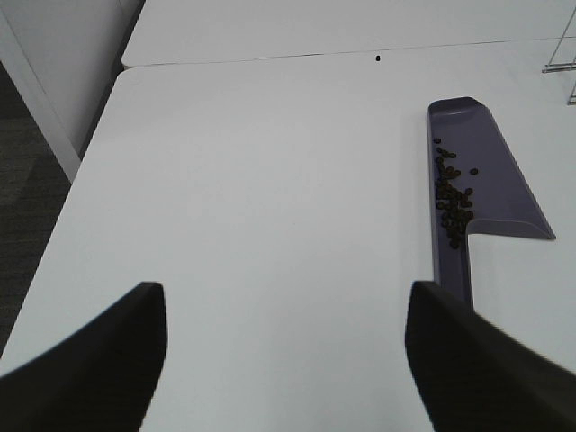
Query: How far left or right should I steer the arm to line up with the beans at (452, 200) (m)? Positive means left.
Result: -0.18
